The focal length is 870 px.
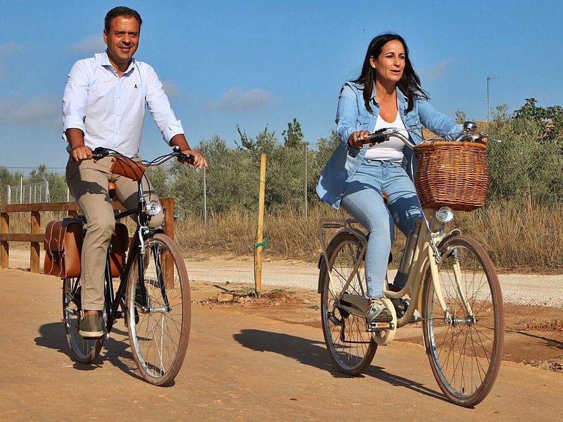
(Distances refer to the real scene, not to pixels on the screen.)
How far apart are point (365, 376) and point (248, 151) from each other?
1228 inches

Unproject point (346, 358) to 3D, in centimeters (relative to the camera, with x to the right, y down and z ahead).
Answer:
(44, 99, 584)

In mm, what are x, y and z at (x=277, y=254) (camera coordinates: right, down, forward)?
(-92, 987, 19886)

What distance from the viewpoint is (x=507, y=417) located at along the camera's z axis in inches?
176

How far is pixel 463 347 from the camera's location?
4.81 m

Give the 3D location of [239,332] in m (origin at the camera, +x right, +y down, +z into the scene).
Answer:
(-0.36, 1.05, 7.51)

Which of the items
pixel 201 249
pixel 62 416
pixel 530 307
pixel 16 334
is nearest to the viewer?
pixel 62 416

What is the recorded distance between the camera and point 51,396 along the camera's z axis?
189 inches

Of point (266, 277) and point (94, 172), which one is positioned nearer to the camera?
point (94, 172)

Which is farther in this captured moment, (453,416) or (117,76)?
(117,76)

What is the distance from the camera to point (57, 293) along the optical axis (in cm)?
1044

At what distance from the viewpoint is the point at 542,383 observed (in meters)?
5.47

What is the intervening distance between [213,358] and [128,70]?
6.78 ft

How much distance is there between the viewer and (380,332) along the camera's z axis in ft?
17.1

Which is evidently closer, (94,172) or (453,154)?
(453,154)

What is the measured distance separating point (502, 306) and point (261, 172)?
6.43 metres

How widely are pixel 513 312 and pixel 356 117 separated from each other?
4.39 metres

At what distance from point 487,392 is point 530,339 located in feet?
9.81

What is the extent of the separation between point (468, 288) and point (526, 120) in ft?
59.0

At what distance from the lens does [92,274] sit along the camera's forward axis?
5.49m

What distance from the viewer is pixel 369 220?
17.4ft

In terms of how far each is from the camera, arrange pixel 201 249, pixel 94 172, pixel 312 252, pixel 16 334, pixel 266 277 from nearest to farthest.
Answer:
pixel 94 172 < pixel 16 334 < pixel 266 277 < pixel 312 252 < pixel 201 249

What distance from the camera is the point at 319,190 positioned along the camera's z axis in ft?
18.6
